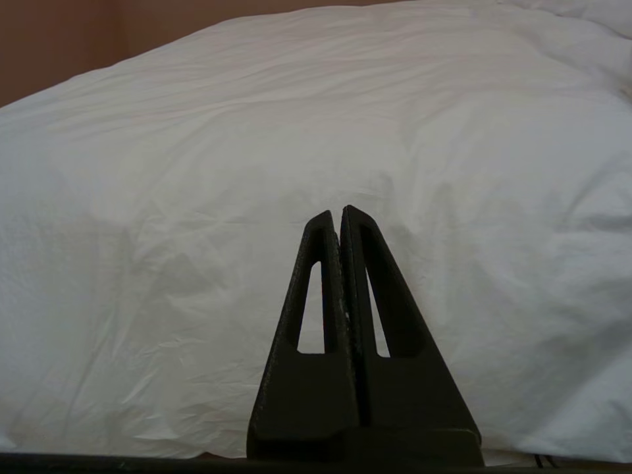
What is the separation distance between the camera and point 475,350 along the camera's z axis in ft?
1.468

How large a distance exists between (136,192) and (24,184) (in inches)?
5.73

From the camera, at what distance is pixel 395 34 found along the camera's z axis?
3.516ft

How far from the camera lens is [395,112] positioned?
1.763 feet

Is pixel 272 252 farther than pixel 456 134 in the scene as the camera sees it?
No

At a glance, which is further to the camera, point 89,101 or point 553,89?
point 89,101

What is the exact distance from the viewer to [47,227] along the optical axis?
47.6 cm

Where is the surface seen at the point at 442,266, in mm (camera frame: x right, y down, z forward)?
(131, 31, 448)

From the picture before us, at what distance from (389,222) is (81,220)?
33.8 cm

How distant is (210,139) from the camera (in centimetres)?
52.0

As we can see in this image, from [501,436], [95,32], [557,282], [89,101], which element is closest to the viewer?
[557,282]

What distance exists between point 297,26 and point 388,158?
102.0cm

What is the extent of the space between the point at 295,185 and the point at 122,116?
1.002 feet

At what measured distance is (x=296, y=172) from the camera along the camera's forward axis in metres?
0.470

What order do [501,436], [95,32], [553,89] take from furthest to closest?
1. [95,32]
2. [553,89]
3. [501,436]

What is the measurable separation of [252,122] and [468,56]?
1.606 feet

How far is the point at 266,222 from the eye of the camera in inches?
18.08

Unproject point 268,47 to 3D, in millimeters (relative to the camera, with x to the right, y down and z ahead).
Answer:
(-114, -452, 1019)

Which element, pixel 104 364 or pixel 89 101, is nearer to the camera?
pixel 104 364

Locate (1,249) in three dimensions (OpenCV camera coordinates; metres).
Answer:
(-0.365, 0.014, 0.481)

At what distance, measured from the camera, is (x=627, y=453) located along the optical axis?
48.9cm

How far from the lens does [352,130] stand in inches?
20.02

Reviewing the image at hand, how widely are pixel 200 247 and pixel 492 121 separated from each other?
364mm
